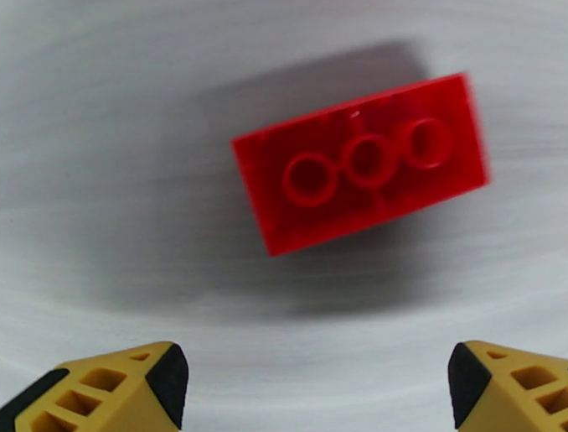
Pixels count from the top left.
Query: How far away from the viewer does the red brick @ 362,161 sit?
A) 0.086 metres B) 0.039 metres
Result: A
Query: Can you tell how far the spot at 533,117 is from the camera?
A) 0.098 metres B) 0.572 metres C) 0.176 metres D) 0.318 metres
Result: A
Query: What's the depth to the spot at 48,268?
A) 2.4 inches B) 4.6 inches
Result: B
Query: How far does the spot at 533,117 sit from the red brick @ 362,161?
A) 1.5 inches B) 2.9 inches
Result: B
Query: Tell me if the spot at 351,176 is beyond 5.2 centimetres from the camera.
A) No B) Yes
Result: B
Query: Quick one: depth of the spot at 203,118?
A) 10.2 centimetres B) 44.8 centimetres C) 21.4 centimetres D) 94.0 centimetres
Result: A
